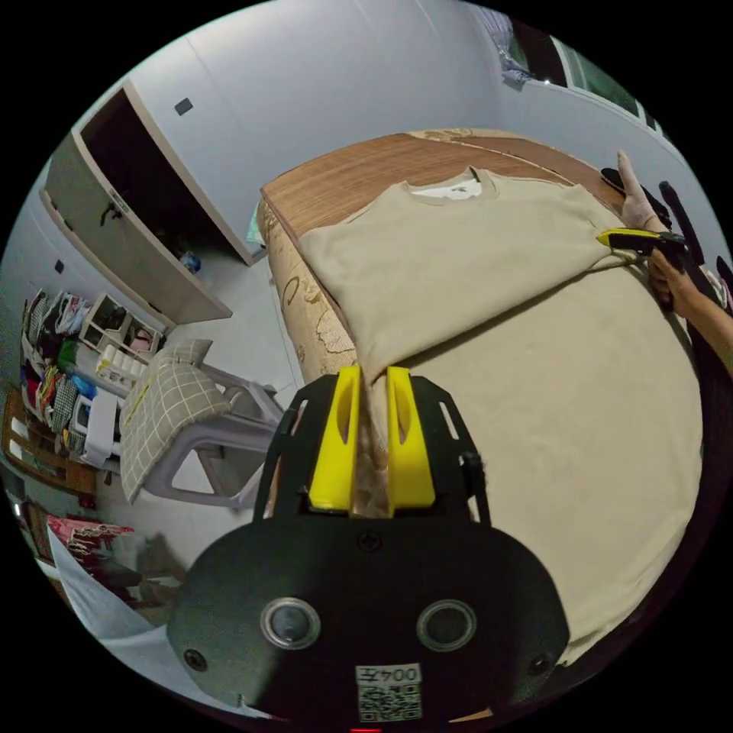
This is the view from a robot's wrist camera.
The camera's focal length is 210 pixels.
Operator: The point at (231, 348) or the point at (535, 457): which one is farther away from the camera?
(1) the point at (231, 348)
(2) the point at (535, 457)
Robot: 1
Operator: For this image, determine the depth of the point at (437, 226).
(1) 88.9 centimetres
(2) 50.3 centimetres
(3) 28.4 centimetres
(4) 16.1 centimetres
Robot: 3
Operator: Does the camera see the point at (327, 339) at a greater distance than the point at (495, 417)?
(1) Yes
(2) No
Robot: 1
